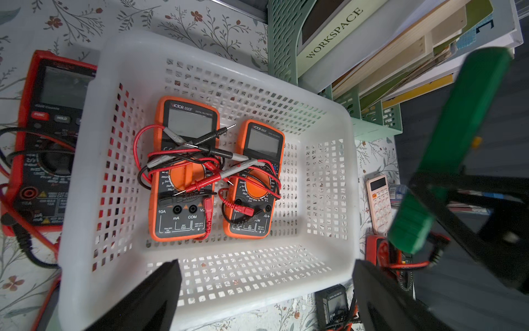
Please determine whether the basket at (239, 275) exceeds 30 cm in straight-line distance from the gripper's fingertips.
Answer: Nope.
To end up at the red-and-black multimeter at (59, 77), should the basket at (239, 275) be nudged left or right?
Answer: Left.
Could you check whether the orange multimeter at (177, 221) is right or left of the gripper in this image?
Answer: Left.
